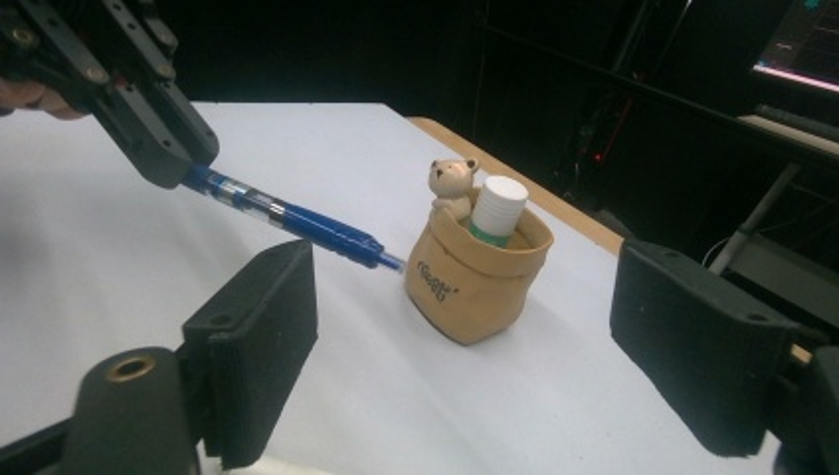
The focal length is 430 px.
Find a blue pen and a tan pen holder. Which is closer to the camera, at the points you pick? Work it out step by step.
Blue pen: at (337, 236), depth ≈ 17.5 cm
Tan pen holder: at (469, 278), depth ≈ 25.1 cm
Depths: 17.5 < 25.1
Answer: blue pen
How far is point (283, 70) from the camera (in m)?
1.116
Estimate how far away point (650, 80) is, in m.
1.821
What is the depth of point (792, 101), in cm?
141.0
